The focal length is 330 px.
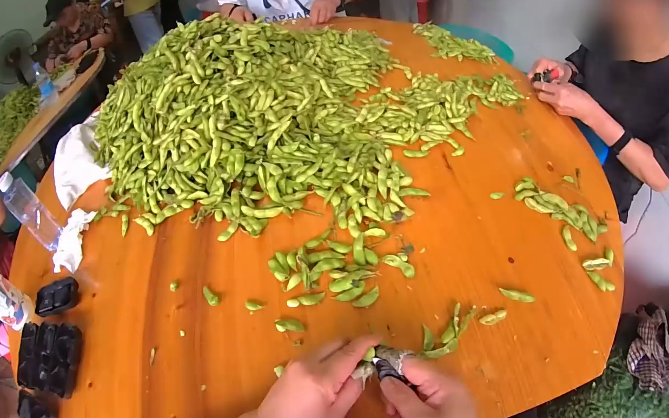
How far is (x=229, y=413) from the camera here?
0.30 metres

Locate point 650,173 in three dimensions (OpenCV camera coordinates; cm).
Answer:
(69.3, -9.7, 48.6)

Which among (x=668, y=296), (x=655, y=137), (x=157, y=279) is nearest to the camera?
(x=157, y=279)

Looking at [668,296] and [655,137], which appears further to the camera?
[668,296]

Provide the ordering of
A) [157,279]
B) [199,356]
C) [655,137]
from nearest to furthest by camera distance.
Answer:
[199,356], [157,279], [655,137]

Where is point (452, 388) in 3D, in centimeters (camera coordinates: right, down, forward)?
(9.4, 14.9, 23.4)

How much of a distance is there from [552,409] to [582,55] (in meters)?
1.06

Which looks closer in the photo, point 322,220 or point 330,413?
point 330,413

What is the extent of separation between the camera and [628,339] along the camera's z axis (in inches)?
21.57

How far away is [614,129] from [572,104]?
115mm

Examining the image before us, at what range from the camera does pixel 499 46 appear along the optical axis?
4.897 ft

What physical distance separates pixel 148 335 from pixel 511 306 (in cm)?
46.5

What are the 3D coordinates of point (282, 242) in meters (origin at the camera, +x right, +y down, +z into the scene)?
(-0.068, 0.043, 0.435)

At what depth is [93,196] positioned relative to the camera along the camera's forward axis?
526 millimetres

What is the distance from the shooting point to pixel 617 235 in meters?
0.39

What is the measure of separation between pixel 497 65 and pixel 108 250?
0.94 m

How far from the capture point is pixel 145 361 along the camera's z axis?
0.34 meters

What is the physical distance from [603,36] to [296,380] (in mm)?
1002

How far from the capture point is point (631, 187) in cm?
61.0

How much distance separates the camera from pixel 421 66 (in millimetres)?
714

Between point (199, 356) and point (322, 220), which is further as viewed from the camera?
point (322, 220)

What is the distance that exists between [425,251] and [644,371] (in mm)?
712

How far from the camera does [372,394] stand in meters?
0.30
